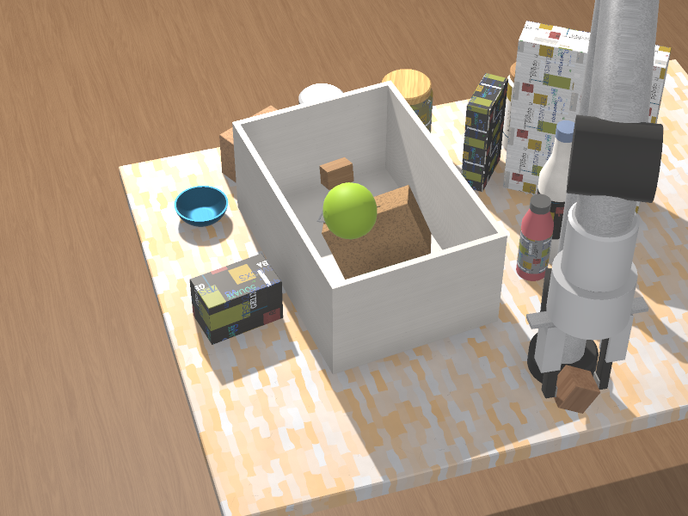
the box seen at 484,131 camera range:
2.19 meters
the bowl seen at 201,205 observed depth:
2.24 meters
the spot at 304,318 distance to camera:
2.06 meters
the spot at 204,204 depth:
2.24 meters
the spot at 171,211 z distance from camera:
2.24 meters
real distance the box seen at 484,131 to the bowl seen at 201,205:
0.46 meters
